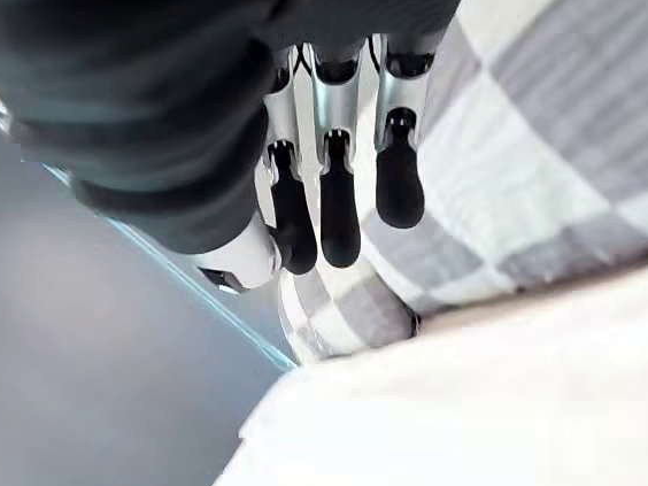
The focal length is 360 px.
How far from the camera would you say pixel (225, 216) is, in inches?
around 3.1 inches
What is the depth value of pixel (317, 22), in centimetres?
around 6.4 centimetres
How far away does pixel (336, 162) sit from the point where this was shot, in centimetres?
around 14.5 centimetres
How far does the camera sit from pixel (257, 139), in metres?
around 0.075 metres
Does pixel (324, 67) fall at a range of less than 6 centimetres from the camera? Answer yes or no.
no
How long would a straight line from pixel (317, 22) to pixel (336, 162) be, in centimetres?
around 8.2 centimetres
